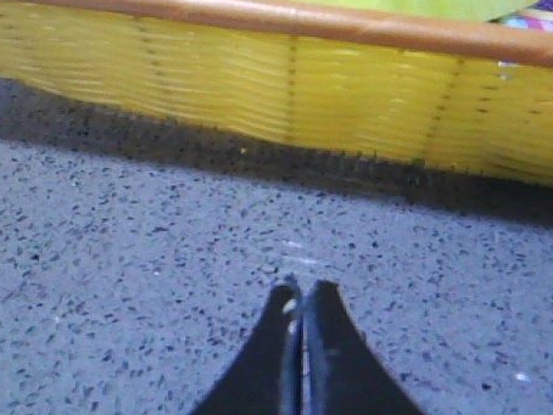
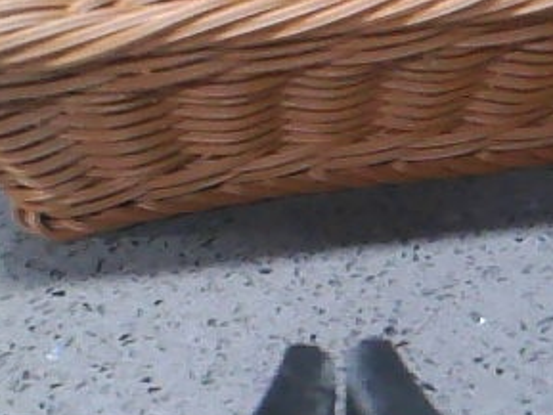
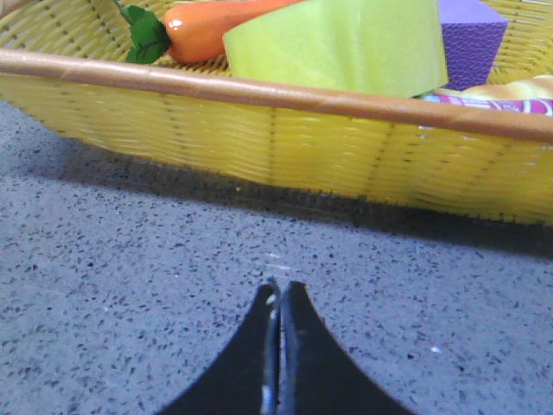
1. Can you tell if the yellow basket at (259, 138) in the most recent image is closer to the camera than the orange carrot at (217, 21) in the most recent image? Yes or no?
yes
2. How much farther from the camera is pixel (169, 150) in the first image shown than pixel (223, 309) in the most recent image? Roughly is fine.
5 centimeters
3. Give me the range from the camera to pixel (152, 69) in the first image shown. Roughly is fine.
19 centimeters
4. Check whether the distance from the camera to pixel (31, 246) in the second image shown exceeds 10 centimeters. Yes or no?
yes
